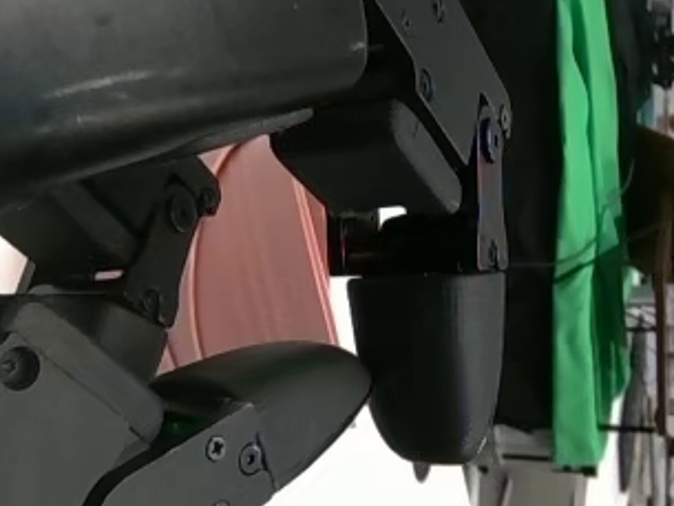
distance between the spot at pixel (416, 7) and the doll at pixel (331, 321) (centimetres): Doll not visible.
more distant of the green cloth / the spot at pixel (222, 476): green cloth
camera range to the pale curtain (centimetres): Pale curtain not found.
